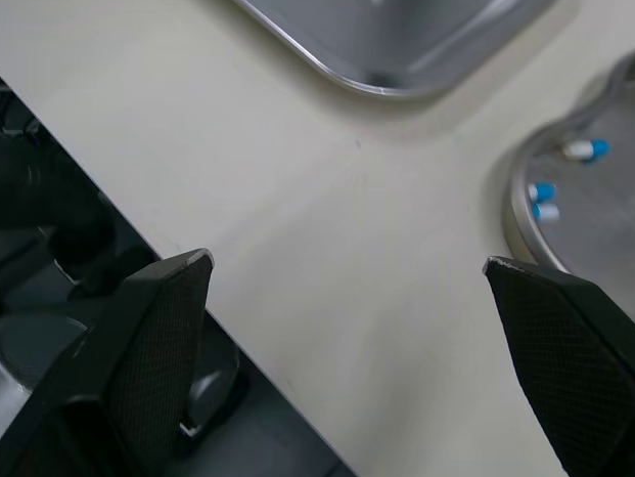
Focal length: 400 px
In camera coordinates, the surface at (x=604, y=268) has a depth of 16.2 cm.
Of the surface at (x=454, y=66) and the surface at (x=544, y=351), the shallower in depth is the surface at (x=544, y=351).
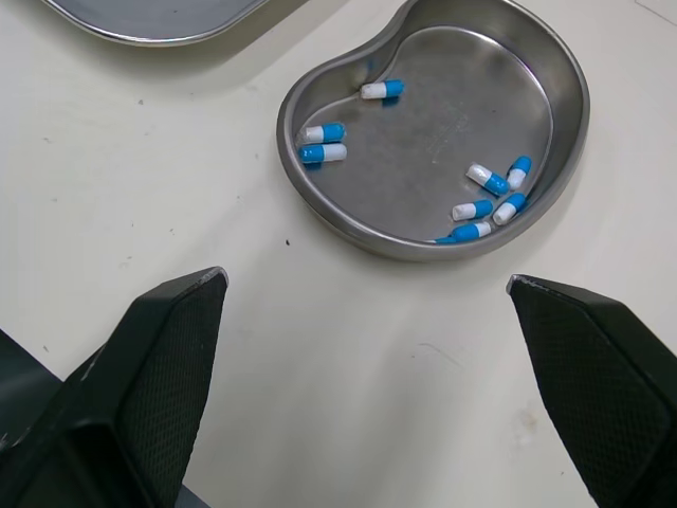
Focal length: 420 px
In camera coordinates, the surface at (x=582, y=96) has a depth of 20.4 cm.
Of the surface at (x=92, y=318) and the surface at (x=431, y=101), the shallower in depth is the surface at (x=92, y=318).
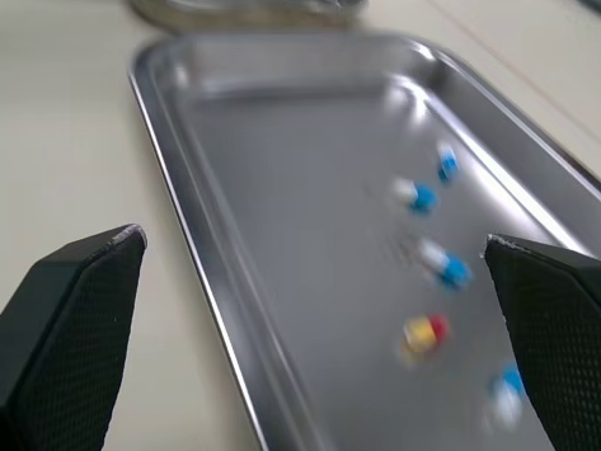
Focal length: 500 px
In camera coordinates, the surface at (x=303, y=413) has a depth of 14.9 cm.
Of the surface at (x=112, y=128) and the surface at (x=555, y=282), the shallower in depth is the surface at (x=555, y=282).
